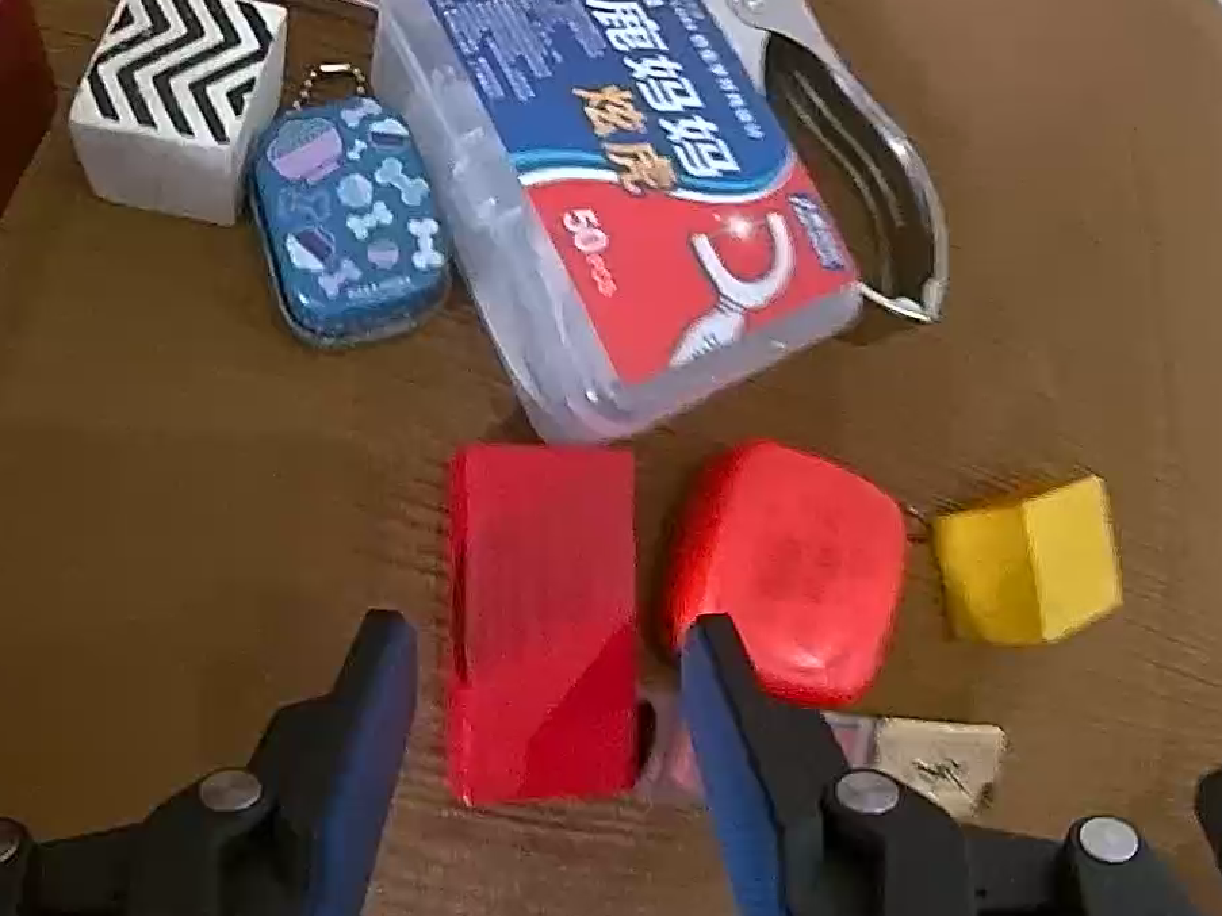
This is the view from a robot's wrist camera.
1. To move the metal clip off the picture by the shortest route, should it be slid left or right?
Right
2. If a robot sorting these two by position mixed up its rule and ordered them left-to-right instead of right-to-left, which comes first, the metal clip or the red rectangular block at pixel <541, 627>?
The red rectangular block
3. Would a depth camera at this viewpoint give the zigzag cube at pixel <183, 99> a lesser depth reading than the metal clip?
Yes
4. Would a gripper starting at the right edge of the image have more or less risk of hitting the yellow cube at pixel <1029, 559> than one at the left edge?
More
5. If the photo were flipped upside down, which of the red rectangular block at pixel <541, 627> or the zigzag cube at pixel <183, 99> would end up nearer the top edge?
The red rectangular block
